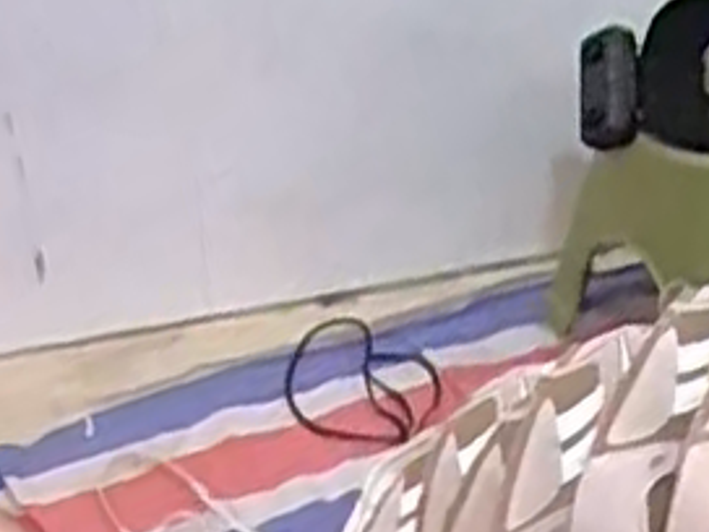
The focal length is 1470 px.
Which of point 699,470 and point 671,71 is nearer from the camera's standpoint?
point 699,470

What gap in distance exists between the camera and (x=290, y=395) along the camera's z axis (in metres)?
1.394

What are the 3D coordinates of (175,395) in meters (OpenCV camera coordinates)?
(-0.174, 0.126, 1.427)

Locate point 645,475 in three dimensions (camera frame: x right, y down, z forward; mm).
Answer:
(145, 105, 738)

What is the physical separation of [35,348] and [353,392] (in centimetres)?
39.2

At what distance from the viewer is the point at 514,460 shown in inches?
32.23

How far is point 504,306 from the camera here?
1505mm

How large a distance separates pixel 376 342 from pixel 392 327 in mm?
38

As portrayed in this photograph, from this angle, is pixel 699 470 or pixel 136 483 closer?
pixel 699 470

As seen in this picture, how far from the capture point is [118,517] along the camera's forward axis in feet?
4.099

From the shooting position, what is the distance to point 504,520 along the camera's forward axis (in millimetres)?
794

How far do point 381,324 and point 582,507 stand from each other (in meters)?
0.714

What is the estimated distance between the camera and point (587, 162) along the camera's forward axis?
1354mm

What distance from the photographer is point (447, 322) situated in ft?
4.820

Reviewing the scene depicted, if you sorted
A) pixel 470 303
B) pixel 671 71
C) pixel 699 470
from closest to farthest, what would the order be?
1. pixel 699 470
2. pixel 671 71
3. pixel 470 303

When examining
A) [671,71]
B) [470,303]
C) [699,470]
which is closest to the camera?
[699,470]

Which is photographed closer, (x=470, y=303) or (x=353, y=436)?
(x=353, y=436)

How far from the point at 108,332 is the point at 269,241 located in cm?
19.9

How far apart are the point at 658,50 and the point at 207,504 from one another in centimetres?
54.2

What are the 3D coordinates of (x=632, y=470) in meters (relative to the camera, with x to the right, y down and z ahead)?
(0.138, 0.102, 0.738)

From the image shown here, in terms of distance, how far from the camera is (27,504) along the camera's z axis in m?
1.313

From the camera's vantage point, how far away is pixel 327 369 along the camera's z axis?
140.9cm

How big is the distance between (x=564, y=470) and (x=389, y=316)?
2.250ft
